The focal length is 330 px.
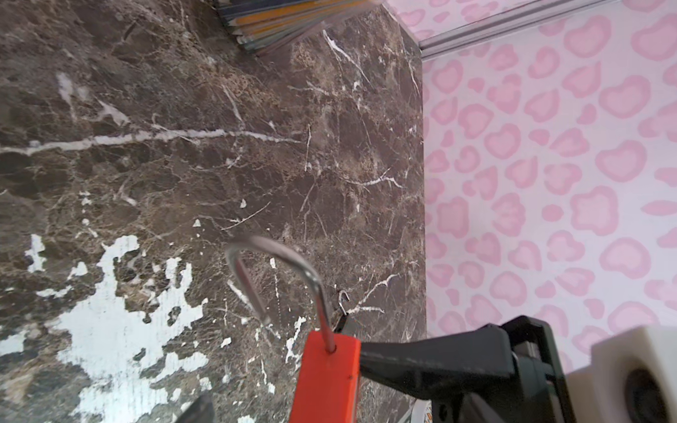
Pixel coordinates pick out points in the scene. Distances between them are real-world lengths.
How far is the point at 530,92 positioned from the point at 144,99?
729 millimetres

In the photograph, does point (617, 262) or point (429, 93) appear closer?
point (617, 262)

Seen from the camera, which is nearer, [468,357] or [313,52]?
[468,357]

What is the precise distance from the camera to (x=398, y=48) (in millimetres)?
647

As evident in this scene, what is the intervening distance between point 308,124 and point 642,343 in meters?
0.37

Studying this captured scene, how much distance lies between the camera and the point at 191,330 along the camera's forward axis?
267mm

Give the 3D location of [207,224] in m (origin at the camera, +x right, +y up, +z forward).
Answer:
(-0.114, -0.011, 0.286)

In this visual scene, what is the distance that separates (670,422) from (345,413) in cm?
8.6

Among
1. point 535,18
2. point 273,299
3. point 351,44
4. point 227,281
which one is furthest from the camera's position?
point 535,18

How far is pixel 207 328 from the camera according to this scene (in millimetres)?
280

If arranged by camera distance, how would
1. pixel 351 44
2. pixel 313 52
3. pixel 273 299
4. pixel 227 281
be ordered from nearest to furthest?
1. pixel 227 281
2. pixel 273 299
3. pixel 313 52
4. pixel 351 44

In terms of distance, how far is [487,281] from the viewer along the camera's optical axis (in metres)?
0.75

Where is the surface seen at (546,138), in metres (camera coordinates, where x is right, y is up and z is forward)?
(0.426, 0.138, 0.690)

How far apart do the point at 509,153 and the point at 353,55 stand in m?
0.42

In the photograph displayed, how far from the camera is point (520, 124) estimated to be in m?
0.72

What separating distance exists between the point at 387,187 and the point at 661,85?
50.7 cm

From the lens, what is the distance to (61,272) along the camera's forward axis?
200 millimetres

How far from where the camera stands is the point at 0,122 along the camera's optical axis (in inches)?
7.16

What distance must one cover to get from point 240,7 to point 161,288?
9.12 inches

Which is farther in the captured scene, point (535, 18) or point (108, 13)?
point (535, 18)

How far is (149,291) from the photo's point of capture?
0.796 feet

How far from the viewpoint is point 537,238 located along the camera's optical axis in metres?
0.70

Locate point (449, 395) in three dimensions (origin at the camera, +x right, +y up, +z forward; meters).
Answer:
(0.056, -0.088, 0.167)
